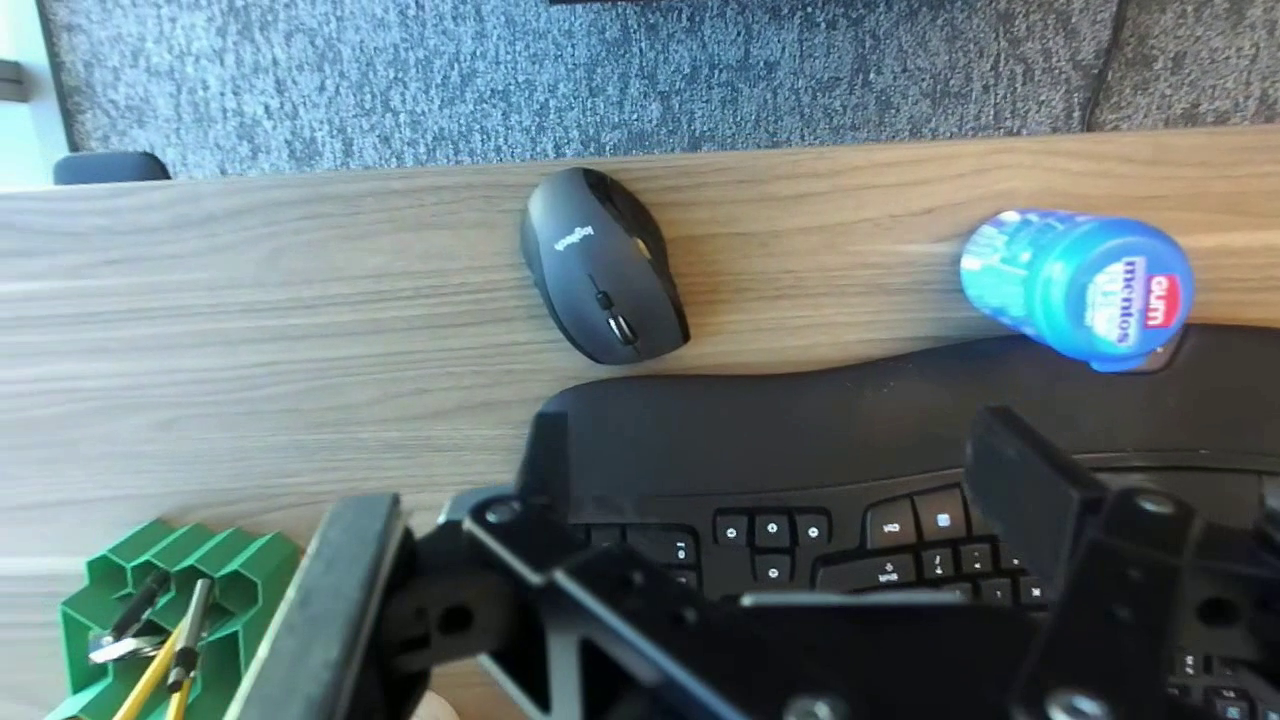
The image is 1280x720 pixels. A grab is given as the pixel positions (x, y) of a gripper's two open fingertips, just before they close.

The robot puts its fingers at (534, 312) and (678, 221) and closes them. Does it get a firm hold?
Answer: Yes

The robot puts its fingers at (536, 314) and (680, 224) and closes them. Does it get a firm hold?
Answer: Yes

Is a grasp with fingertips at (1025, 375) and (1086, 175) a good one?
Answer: Yes

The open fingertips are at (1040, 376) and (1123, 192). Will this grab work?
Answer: Yes

